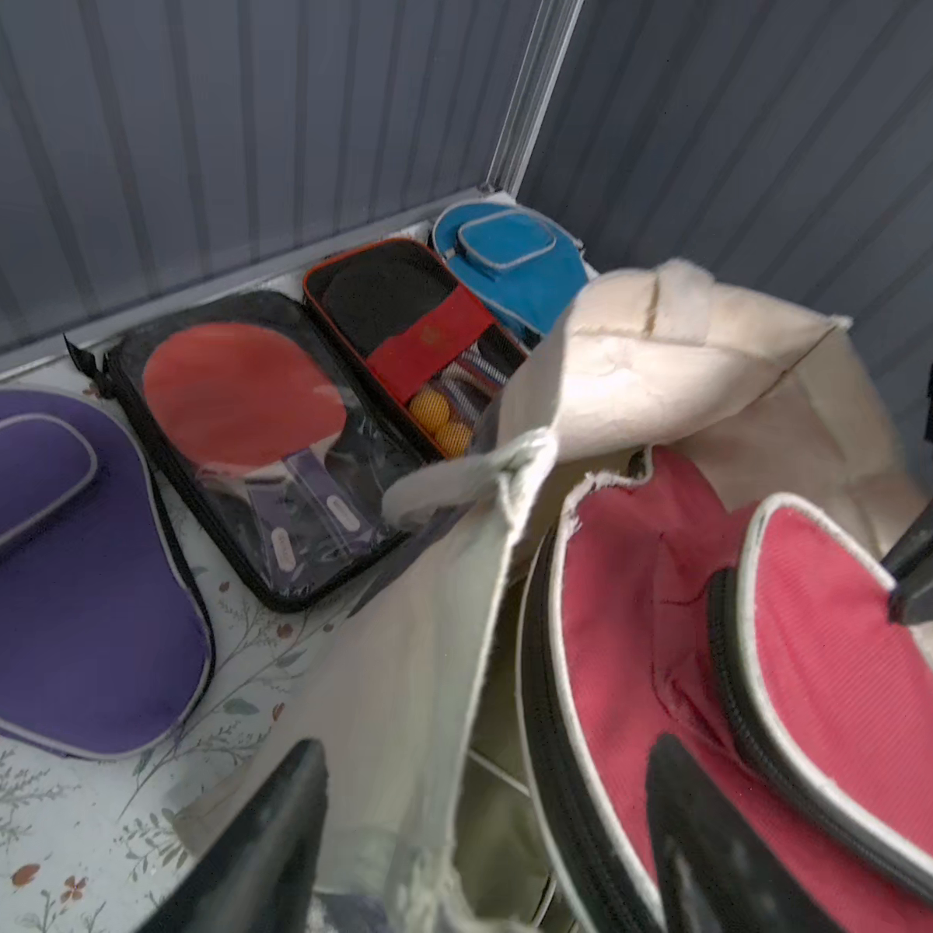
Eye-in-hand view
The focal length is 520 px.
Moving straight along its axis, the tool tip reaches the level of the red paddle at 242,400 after 35.8 centimetres.
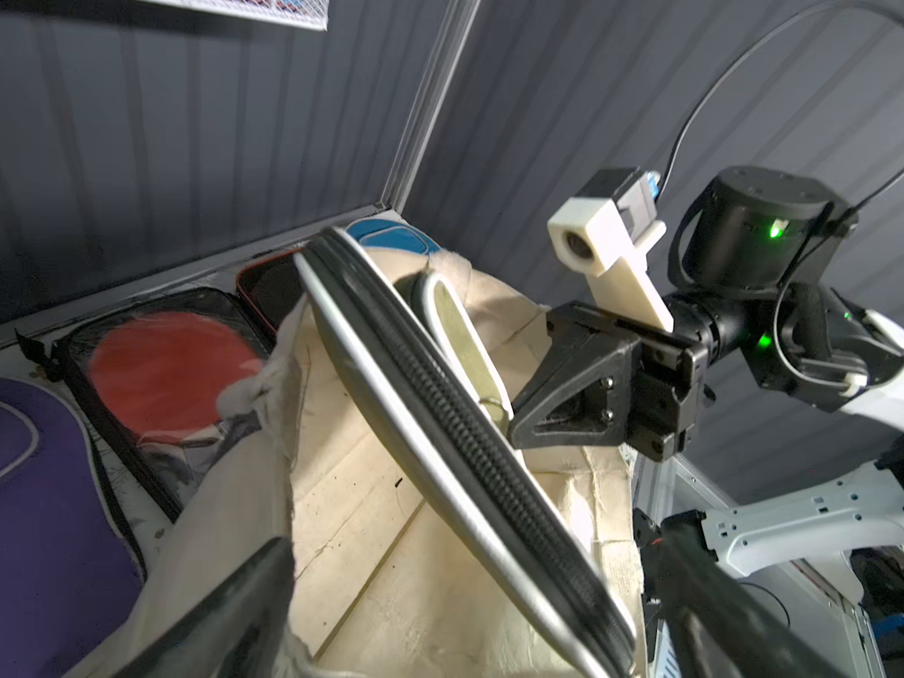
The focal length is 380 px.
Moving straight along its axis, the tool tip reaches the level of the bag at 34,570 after 13.1 centimetres.
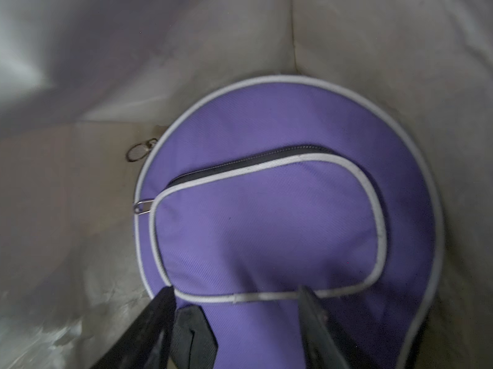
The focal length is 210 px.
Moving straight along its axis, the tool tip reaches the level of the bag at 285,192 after 5.0 centimetres.
